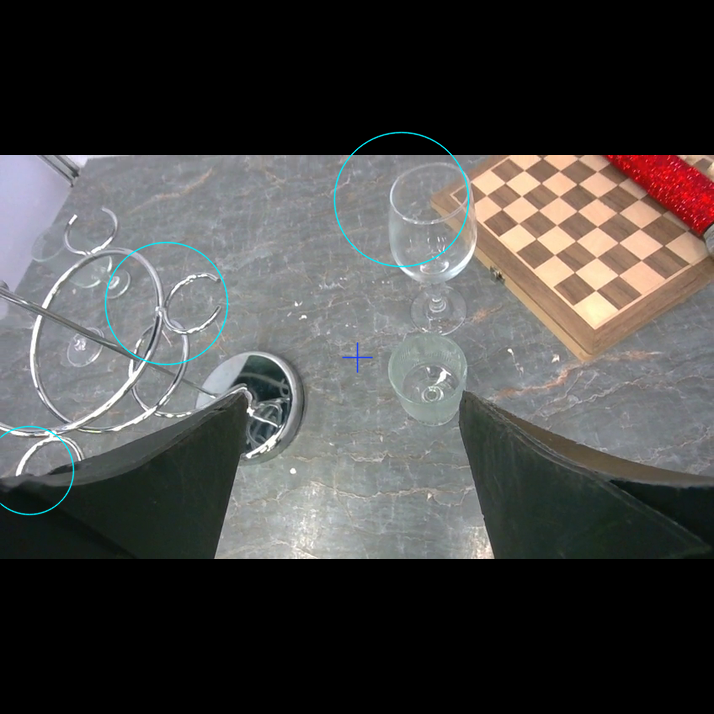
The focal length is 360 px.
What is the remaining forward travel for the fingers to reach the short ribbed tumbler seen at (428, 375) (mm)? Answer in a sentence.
Along the gripper's pointing direction, the short ribbed tumbler seen at (428, 375) lies ahead of the fingertips by 174 mm.
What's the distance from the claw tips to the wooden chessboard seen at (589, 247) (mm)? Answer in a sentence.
From the end effector fingertips to the wooden chessboard seen at (589, 247) it is 402 mm.
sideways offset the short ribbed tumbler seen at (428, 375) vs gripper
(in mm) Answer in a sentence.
The TCP must translate sideways to align with the short ribbed tumbler seen at (428, 375), by 87 mm to the right.
